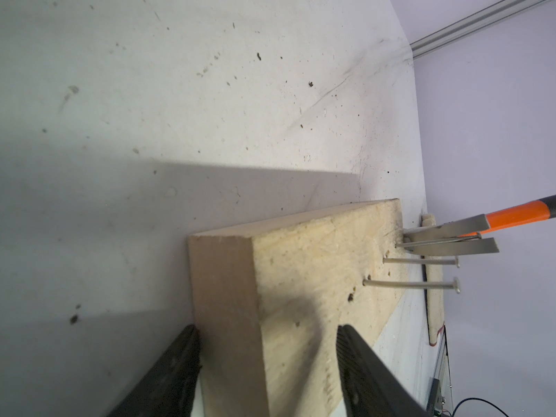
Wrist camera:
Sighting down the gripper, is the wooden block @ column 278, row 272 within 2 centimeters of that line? No.
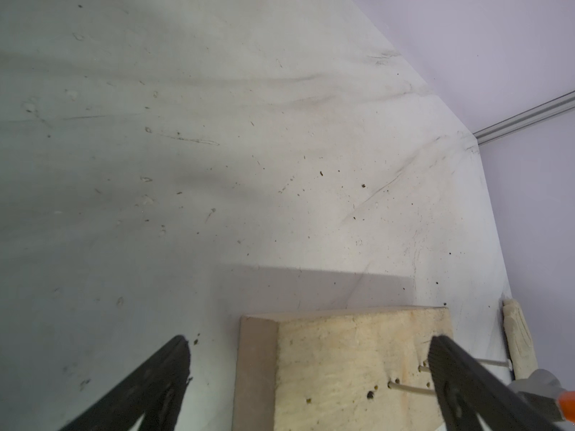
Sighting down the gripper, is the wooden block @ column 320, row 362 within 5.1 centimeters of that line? Yes.
